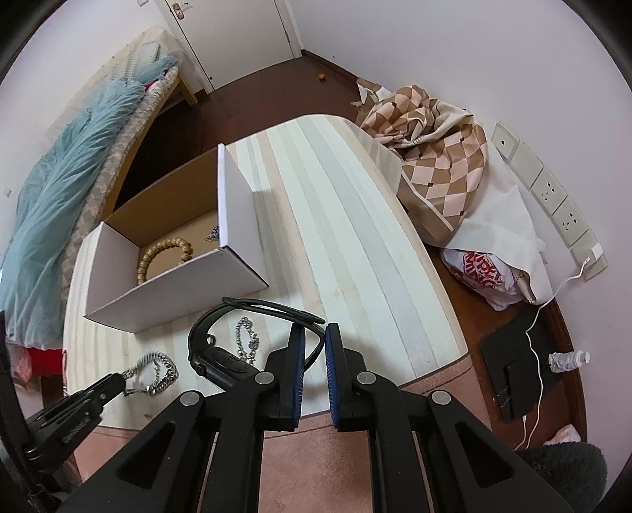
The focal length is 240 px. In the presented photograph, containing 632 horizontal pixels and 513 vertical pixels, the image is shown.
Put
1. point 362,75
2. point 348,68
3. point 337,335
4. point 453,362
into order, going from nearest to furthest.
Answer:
point 337,335 < point 453,362 < point 362,75 < point 348,68

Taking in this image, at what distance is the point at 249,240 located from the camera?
0.19 meters

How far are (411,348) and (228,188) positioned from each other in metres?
0.18

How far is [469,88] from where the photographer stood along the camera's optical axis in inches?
16.83

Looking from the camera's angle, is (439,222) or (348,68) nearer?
(439,222)

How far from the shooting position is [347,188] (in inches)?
8.92

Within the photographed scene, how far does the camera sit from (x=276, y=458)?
0.14 m

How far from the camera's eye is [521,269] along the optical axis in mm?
355

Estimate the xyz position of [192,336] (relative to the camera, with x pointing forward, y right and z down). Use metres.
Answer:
(0.122, -0.069, 0.039)

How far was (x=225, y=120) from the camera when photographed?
1252 mm

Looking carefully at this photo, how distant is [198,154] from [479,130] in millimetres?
1303

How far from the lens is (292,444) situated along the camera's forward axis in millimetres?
143

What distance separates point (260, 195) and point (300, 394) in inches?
8.51

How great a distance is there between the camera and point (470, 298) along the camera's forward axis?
21.74 inches

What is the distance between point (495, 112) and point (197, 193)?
0.69 metres

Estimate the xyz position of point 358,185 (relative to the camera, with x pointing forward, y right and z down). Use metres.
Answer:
(0.225, 0.044, -0.081)

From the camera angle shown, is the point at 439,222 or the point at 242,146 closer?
the point at 242,146

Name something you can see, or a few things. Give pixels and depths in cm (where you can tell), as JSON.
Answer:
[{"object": "plastic bag", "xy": [486, 276], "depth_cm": 41.5}, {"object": "white cable", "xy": [540, 380]}, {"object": "checked cloth", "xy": [435, 158], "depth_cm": 52.4}, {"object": "black smartwatch", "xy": [221, 361], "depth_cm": 11.9}, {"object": "blue blanket", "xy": [67, 197]}, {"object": "wall sockets", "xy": [553, 193]}]
